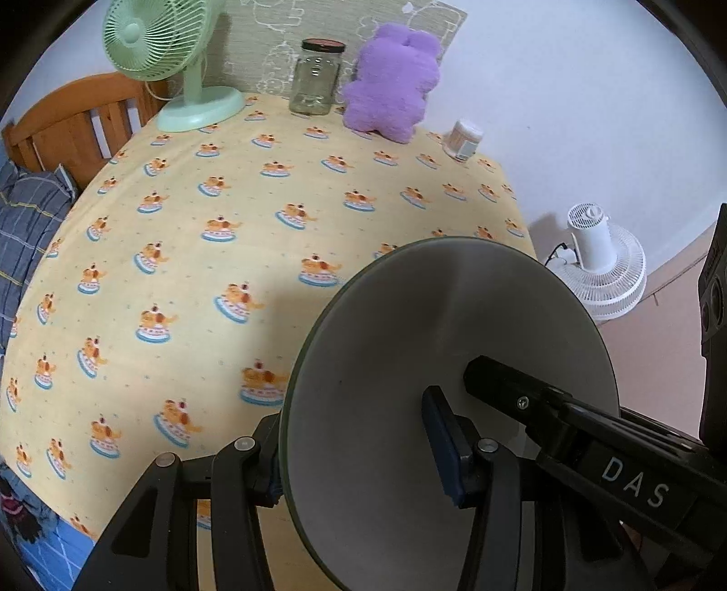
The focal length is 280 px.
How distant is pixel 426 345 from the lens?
0.369 ft

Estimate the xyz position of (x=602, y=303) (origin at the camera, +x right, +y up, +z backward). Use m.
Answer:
(0.521, 0.031, -0.452)

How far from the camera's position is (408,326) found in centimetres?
10.2

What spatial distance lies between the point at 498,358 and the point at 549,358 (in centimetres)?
2.4

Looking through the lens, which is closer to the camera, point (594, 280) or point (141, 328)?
point (141, 328)

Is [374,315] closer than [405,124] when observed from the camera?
Yes

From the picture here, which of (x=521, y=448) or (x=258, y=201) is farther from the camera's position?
(x=258, y=201)

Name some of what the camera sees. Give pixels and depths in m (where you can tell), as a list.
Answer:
- glass jar [315,77]
- yellow cartoon cloth [227,219]: 0.253 m
- purple plush toy [391,85]: 0.312 m
- green fan [181,64]
- small cup [460,138]: 0.396 m

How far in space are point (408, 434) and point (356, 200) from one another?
278mm

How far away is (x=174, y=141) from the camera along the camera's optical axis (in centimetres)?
28.2

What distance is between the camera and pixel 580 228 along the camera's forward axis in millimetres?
436

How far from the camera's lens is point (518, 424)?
113 millimetres

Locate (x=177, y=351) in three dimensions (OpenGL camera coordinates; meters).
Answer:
(-0.156, -0.028, -0.191)

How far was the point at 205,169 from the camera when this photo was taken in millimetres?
274

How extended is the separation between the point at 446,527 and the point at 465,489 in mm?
55

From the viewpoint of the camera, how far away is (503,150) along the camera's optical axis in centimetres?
47.6

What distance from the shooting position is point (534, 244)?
0.72 metres

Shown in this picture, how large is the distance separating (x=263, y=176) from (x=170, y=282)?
0.554ft
